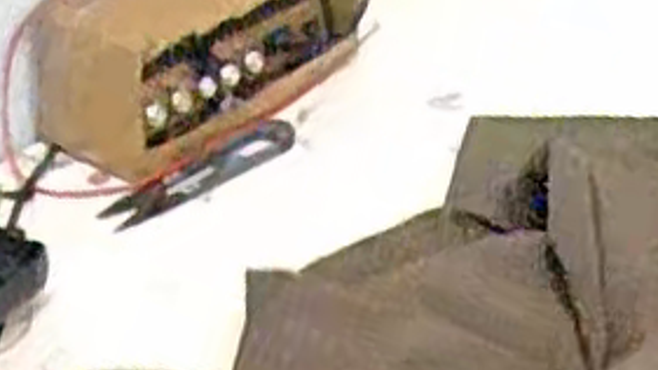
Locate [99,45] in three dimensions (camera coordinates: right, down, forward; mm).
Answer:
(-110, -67, 648)

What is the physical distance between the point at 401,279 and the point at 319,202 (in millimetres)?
129

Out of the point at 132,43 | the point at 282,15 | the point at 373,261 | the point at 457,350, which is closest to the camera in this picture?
the point at 457,350

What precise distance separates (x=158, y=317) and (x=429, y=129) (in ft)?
0.635

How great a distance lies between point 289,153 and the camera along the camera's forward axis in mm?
682

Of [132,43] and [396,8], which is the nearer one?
[132,43]

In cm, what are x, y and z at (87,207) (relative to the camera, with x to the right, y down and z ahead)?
(-11.4, 1.0, 63.5)

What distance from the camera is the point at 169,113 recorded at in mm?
661

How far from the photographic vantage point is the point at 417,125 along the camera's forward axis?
70.3 cm

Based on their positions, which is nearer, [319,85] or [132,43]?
[132,43]

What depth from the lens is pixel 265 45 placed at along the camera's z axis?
702mm

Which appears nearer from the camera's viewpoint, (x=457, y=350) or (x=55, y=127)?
(x=457, y=350)

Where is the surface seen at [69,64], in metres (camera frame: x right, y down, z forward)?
(-0.129, -0.060, 0.668)

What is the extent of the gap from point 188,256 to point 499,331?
6.53 inches

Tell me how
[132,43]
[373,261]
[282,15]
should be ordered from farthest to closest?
1. [282,15]
2. [132,43]
3. [373,261]

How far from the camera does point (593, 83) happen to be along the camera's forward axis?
73.8 cm

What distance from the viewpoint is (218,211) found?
2.119 ft

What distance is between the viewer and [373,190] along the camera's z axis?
0.672 m

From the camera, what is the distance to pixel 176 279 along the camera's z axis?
0.600m

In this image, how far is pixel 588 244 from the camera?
0.529m

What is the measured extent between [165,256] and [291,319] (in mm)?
117

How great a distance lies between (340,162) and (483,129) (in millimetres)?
75

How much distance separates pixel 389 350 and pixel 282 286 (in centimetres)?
5.3
